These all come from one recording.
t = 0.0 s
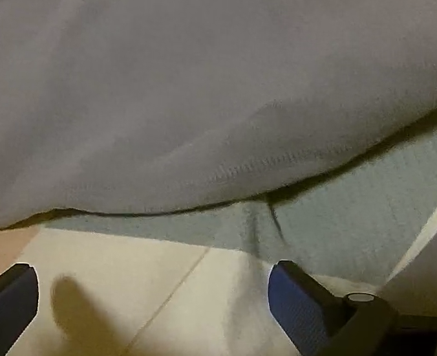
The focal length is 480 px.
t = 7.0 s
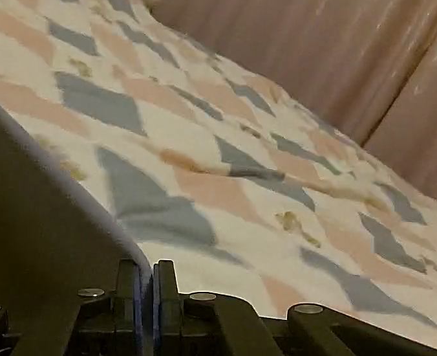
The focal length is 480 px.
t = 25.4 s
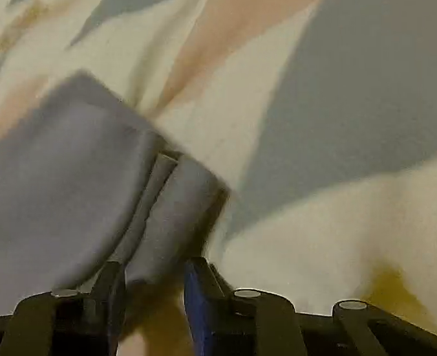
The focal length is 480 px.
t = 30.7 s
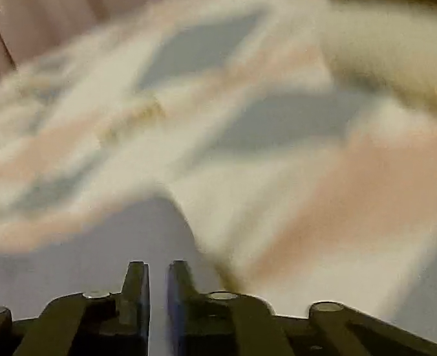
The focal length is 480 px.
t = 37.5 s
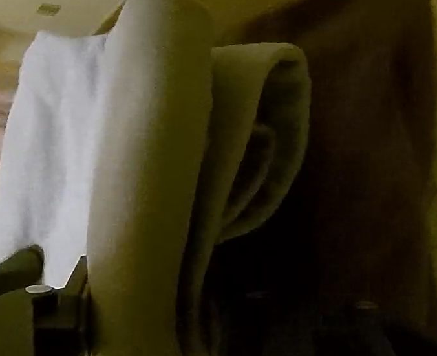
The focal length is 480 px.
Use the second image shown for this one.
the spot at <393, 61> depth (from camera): 65.6 inches
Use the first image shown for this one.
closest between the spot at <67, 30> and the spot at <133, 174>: the spot at <133, 174>
